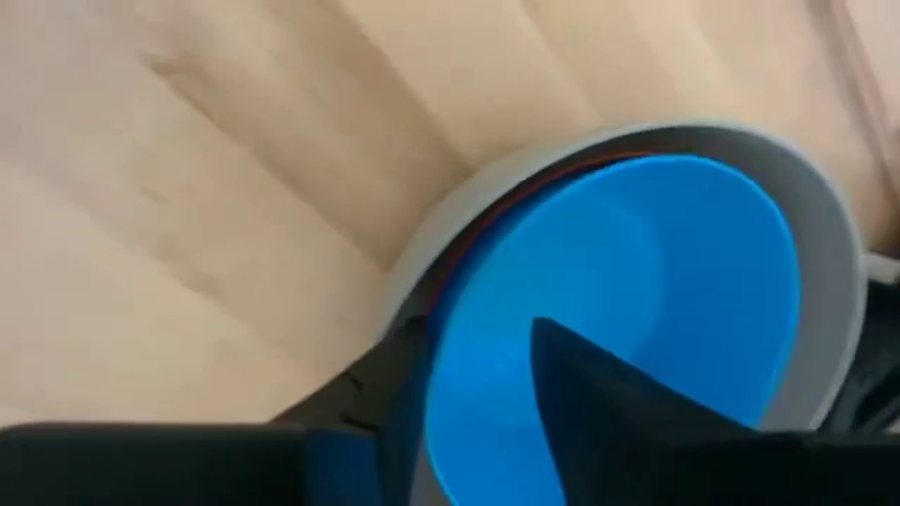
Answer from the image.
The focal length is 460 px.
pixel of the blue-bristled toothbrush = can't see any blue-bristled toothbrush
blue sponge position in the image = not in view
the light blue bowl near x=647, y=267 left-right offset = right 0.054 meters
